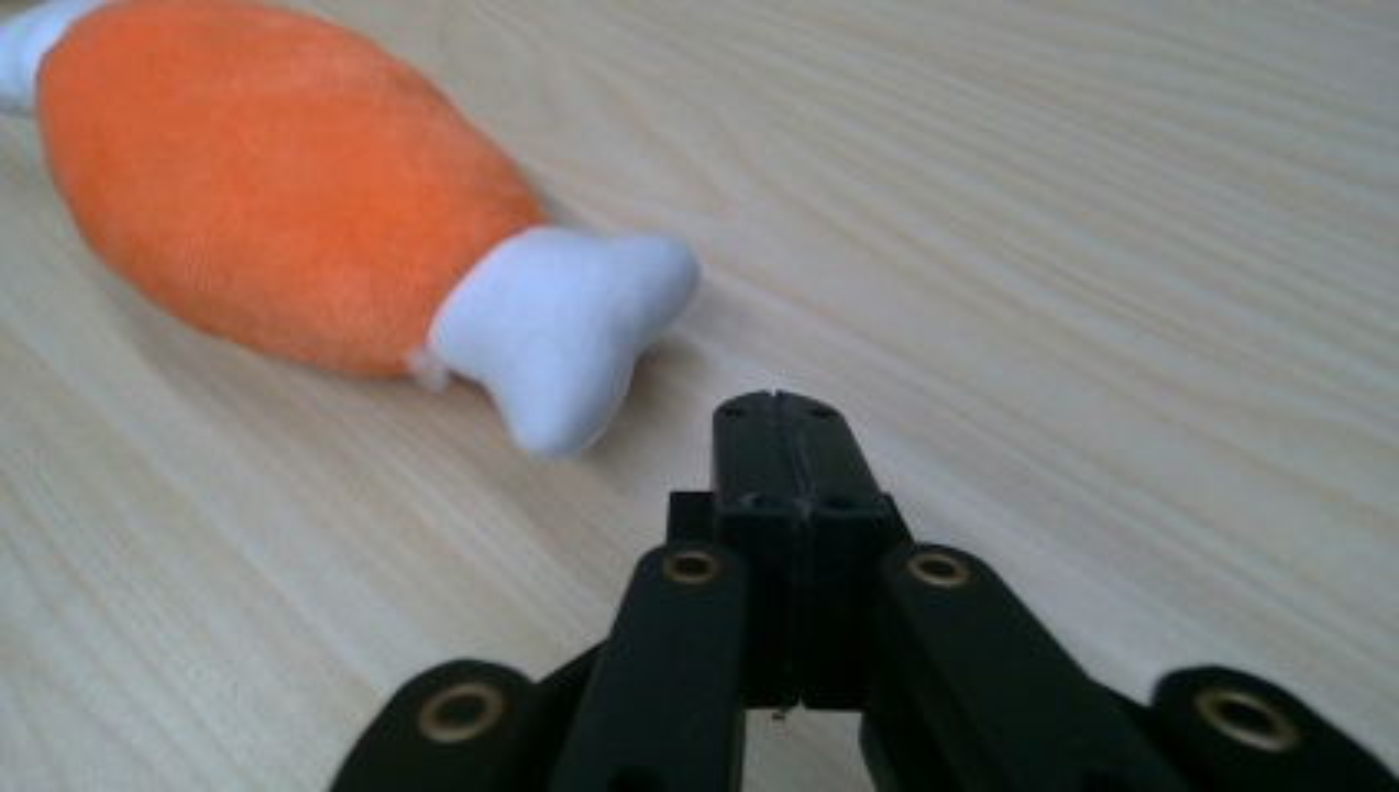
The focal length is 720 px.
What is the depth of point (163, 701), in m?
0.13
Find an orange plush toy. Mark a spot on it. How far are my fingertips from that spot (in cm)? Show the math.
Where the fingertips would meet: pixel (755, 437), depth ≈ 11.2 cm
Orange plush toy: pixel (288, 189), depth ≈ 13.4 cm
Forward = object depth − fingertip depth = 13.4 − 11.2 = 2.2 cm
Right of the fingertips ≈ -8.6 cm
Down from the fingertips ≈ -4.5 cm
Straight-line distance = √(forward² + right² + down²) = √(2.2² + (-8.6)² + (-4.5)²) = 10.0 cm
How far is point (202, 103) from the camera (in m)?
0.14
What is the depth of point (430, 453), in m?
0.15
